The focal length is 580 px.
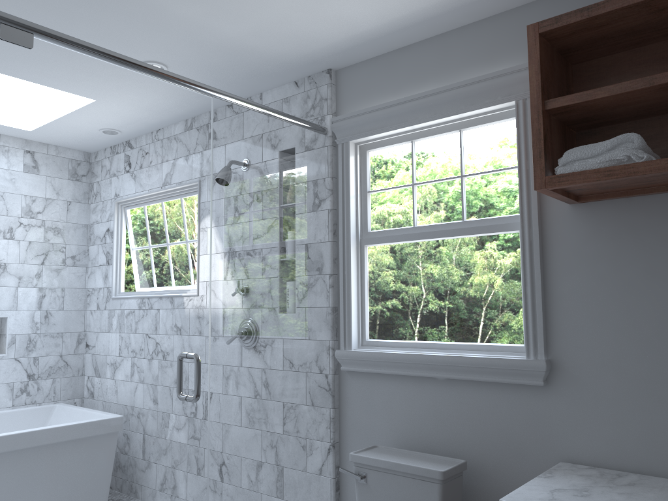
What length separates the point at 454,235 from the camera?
252 centimetres

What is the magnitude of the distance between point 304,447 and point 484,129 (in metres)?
12.4

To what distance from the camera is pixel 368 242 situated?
9.22 ft

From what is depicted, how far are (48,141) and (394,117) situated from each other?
5130mm

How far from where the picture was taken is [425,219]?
1543 centimetres

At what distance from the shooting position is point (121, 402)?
524 centimetres

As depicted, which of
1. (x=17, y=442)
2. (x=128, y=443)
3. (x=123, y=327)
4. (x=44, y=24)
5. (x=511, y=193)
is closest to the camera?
(x=44, y=24)

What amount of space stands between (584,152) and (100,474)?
437 cm

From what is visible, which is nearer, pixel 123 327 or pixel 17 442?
pixel 17 442

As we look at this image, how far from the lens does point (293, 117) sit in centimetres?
274

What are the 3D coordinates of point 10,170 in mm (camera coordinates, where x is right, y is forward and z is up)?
(-3389, 6054, 836)

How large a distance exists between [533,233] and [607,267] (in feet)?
0.95

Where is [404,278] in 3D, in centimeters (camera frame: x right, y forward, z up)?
(185, 1511, -72)

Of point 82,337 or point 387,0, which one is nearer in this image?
point 387,0

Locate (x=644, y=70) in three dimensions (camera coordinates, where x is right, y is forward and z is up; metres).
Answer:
(1.09, 2.03, 0.63)

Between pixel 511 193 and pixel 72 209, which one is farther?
pixel 511 193

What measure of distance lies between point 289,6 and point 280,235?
12.7ft

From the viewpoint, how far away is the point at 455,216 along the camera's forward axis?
49.9ft

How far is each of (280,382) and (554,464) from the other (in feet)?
11.1

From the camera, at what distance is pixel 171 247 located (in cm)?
608

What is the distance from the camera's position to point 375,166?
16270 millimetres

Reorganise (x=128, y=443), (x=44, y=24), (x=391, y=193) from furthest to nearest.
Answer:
1. (x=391, y=193)
2. (x=128, y=443)
3. (x=44, y=24)

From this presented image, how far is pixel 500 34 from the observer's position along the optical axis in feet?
7.88
